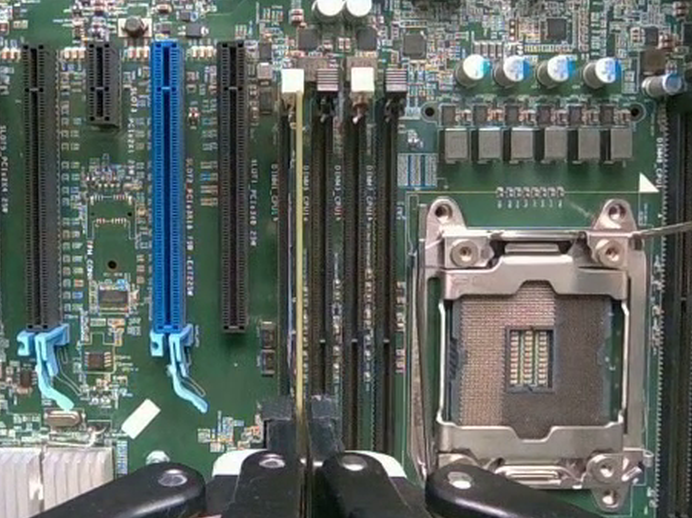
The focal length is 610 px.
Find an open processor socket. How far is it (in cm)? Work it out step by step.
Position in the image: (530, 357)
Endpoints: (415, 353), (645, 355)
Span in pixels = √((645 - 415)² + (355 - 353)²) = 230 px
True span ≈ 7.5 cm
Depth = focal length · true span / span in pixels = 610 · 7.5 / 230 = 19.9 cm
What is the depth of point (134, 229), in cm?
19.5
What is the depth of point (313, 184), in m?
0.193
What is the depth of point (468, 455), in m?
0.192
